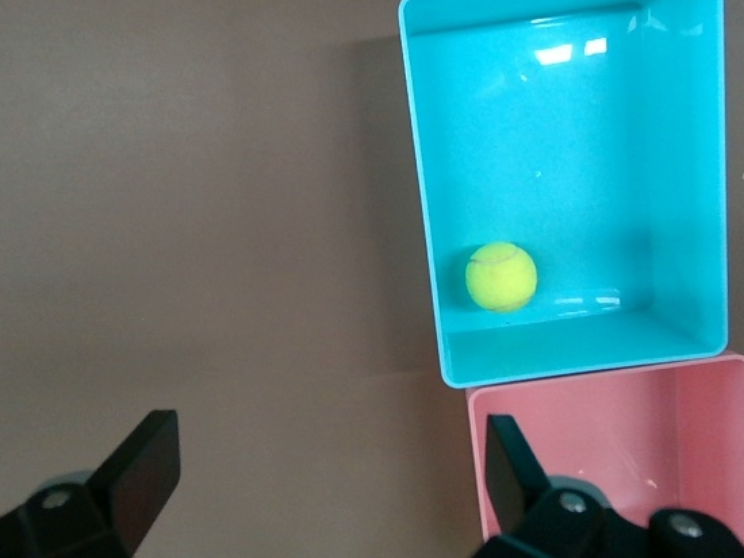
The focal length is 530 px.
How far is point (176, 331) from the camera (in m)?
0.544
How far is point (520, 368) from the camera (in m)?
0.453
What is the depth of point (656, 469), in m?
0.556
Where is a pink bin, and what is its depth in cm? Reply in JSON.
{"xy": [693, 430], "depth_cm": 52.2}
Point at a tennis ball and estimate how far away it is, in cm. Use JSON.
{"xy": [501, 277], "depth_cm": 47.6}
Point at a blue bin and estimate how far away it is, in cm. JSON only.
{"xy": [693, 154], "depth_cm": 44.3}
